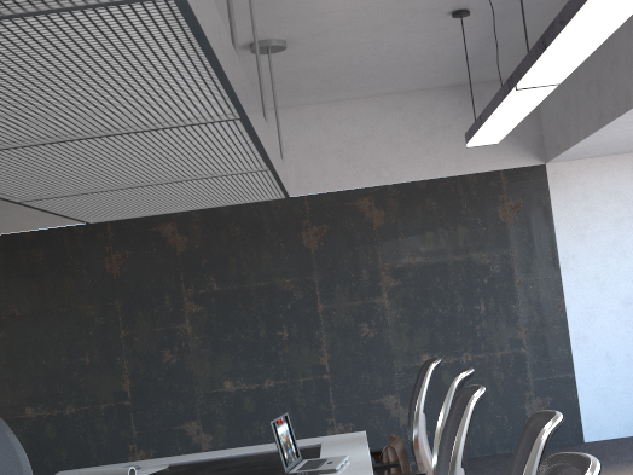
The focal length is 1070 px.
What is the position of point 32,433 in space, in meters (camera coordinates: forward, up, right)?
(9.68, -1.76, -2.55)

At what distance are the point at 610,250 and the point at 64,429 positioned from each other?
17.0 feet

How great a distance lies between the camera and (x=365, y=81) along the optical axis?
29.6 ft

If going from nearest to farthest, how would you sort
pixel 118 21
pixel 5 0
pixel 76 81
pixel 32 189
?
pixel 5 0
pixel 118 21
pixel 76 81
pixel 32 189

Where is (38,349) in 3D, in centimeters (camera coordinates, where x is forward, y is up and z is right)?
(972, -101, -250)

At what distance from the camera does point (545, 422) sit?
319 cm

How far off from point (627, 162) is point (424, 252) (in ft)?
6.64

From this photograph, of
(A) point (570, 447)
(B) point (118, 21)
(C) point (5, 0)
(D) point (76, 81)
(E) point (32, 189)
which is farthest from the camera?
(A) point (570, 447)

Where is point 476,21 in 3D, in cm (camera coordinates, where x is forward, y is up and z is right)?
(737, 149, 111)

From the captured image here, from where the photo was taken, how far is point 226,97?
363cm

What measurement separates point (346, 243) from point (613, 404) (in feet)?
9.22

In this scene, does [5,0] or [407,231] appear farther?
[407,231]

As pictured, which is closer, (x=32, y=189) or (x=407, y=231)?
(x=32, y=189)

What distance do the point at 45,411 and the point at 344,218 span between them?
10.5ft

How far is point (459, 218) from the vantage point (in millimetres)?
9693

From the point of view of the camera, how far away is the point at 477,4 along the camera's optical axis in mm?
6921

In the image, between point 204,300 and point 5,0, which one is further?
point 204,300

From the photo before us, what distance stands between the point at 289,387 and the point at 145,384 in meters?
1.29

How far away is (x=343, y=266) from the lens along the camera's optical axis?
9.70 meters

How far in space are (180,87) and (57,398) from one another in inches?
270

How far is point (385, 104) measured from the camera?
9764mm

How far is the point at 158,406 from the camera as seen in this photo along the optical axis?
9.66 meters

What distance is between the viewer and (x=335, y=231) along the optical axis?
971cm
